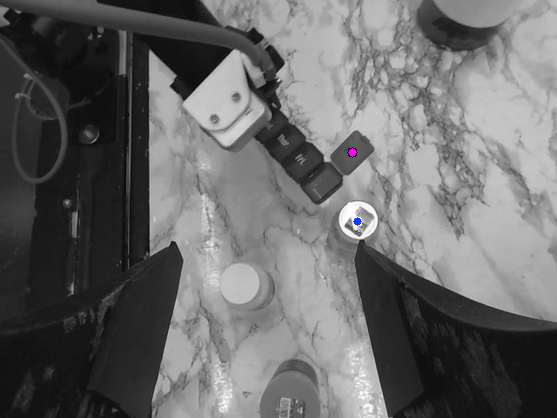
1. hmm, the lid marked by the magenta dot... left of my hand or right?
Right
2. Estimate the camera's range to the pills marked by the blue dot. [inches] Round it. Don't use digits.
Thirteen inches
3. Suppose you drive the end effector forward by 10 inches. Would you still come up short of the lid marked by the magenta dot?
No
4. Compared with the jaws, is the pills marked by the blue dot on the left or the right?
Right
